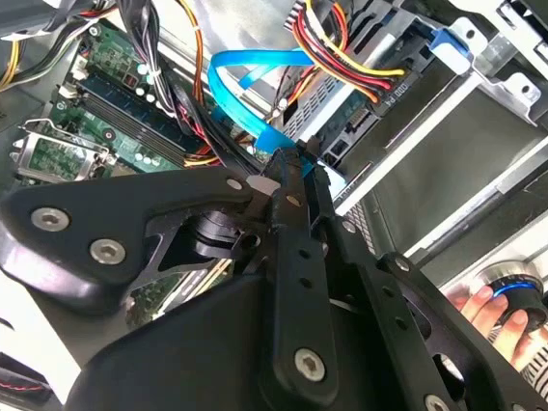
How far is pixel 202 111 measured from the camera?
25.8 centimetres

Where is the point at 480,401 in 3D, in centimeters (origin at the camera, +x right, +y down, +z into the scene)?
(4.6, 4.3, 8.5)

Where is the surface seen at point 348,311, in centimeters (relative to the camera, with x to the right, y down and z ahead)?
(1.8, 2.5, 9.1)

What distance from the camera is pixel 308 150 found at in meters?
0.163

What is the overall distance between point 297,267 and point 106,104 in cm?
26.1

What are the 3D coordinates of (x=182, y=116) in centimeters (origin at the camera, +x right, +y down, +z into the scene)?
(-6.3, -6.2, 26.3)

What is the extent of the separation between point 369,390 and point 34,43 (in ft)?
1.136

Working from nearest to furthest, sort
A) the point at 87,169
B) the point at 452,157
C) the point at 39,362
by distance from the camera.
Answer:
the point at 39,362 < the point at 452,157 < the point at 87,169

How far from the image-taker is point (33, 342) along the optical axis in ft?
0.215

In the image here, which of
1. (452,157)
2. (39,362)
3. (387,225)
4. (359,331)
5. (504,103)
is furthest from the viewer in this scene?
(387,225)

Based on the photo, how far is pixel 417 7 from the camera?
16.7cm

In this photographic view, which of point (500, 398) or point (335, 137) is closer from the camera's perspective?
point (500, 398)

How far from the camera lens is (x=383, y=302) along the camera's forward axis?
3.53 inches

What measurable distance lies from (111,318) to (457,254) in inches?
6.78

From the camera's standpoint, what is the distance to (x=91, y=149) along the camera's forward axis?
32.6 cm

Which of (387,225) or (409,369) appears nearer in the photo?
(409,369)

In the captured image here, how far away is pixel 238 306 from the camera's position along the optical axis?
7.7cm

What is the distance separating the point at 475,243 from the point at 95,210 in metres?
0.175

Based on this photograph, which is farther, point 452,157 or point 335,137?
point 452,157

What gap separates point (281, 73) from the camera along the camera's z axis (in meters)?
0.307

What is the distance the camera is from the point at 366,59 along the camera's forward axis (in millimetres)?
168

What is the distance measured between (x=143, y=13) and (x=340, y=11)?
110 millimetres

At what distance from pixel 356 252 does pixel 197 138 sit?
0.207 metres
